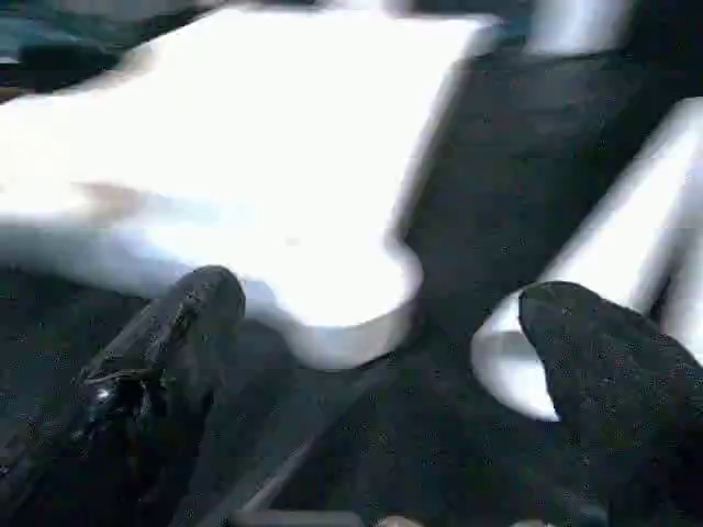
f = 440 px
Say how far the spot at (75, 458) is from the spot at (124, 447). Report lengths in meters. Return JSON. -> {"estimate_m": 0.008}
depth from camera for the spot at (124, 447)
Report lengths in meters. Return JSON. -> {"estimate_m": 0.059}
What's the range from the camera to the spot at (66, 504)? Report lengths in meters. Return JSON. -> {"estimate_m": 0.050}
Please tell me the depth of the spot at (653, 347) as seen from the camera. Report lengths in meters. Return JSON. -> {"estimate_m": 0.066}
In this image, is the spot at (677, 481) over 0.03 m away from the camera? Return JSON. -> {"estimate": true}
In three-dimensional space, how far apart are the spot at (670, 369) and the spot at (653, 347)? Report lengths in meters. Return JSON. -> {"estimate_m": 0.005}
Determine whether the spot at (135, 467) is positioned at a distance of less than 0.04 m from the camera. Return JSON. -> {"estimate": false}
what is distance of the spot at (75, 458) to the camera
Report lengths in meters. Return JSON. -> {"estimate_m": 0.051}
